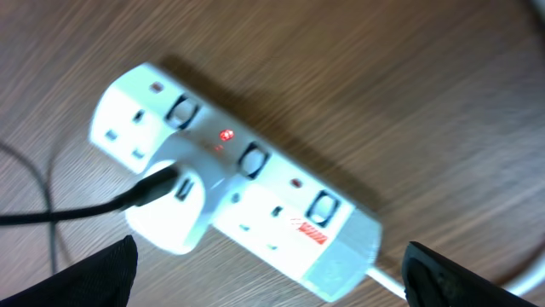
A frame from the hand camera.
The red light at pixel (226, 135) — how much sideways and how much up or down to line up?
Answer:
0.028 m left, 0.008 m up.
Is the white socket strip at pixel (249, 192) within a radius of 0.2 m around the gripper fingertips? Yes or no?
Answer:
Yes.
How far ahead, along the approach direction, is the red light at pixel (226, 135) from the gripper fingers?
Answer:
Approx. 0.093 m.
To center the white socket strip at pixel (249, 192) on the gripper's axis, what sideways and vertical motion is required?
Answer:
0.014 m left, 0.026 m down.
